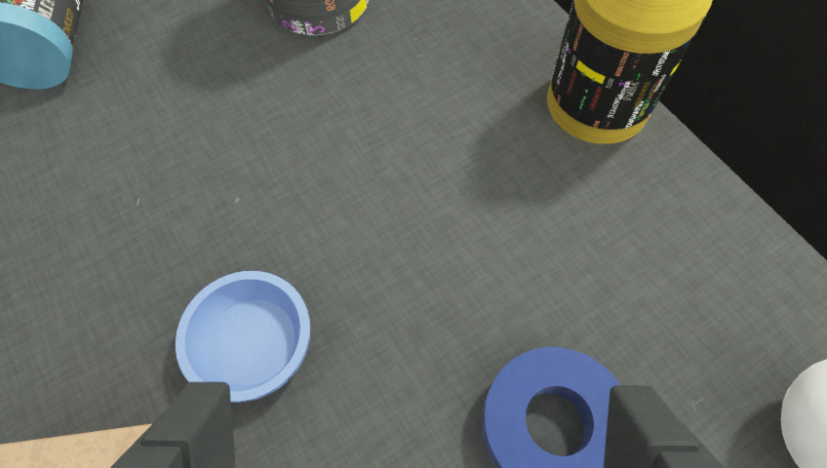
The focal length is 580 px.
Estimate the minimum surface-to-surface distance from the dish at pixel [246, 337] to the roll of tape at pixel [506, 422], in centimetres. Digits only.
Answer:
9.2
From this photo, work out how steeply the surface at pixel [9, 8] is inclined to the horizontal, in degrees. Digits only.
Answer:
24
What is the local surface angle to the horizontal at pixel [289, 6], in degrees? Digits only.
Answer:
90
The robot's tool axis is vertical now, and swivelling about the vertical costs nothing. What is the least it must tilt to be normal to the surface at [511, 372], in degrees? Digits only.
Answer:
0
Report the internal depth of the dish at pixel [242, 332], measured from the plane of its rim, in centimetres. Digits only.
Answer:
1.6
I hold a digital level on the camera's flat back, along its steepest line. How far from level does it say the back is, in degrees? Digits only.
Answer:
26
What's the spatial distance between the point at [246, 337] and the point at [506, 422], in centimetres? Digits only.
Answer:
14.2
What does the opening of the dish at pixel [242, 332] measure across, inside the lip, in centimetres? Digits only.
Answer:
5.8
